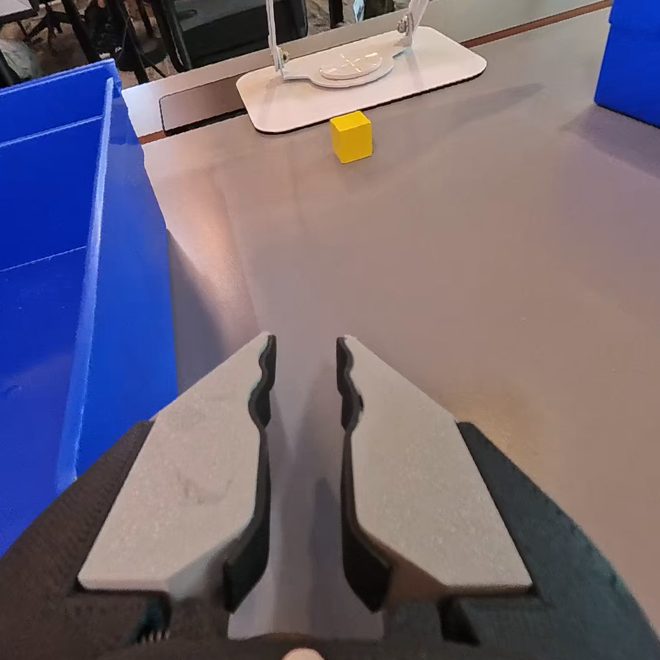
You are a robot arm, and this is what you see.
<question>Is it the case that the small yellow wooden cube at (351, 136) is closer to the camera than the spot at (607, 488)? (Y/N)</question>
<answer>N</answer>
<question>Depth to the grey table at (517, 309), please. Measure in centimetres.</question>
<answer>About 23.2 cm from the camera.</answer>
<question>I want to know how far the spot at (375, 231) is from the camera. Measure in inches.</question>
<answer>It's 11.5 in away.</answer>
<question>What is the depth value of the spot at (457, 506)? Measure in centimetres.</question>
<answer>The depth is 7.3 cm.</answer>
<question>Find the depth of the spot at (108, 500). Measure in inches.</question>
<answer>It's roughly 2.8 in from the lens.</answer>
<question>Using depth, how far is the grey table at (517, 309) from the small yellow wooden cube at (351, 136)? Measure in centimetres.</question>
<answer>It comes to 19.4 cm.</answer>
